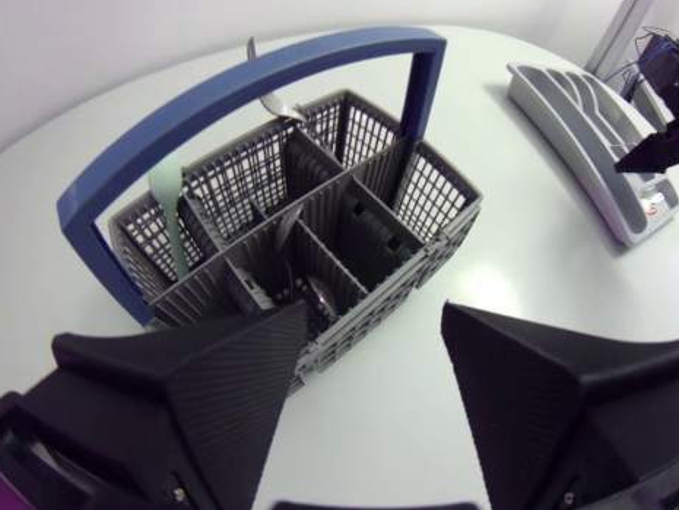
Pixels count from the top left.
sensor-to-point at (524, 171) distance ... 0.392 meters.
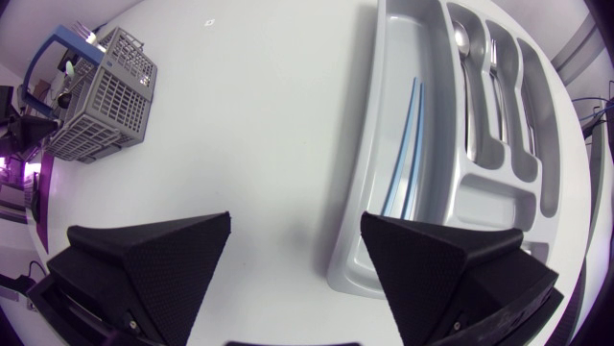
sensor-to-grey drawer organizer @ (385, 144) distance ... 0.204 meters.
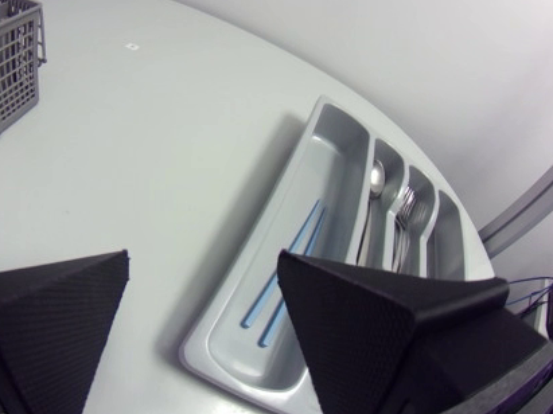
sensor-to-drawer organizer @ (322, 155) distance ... 0.410 meters.
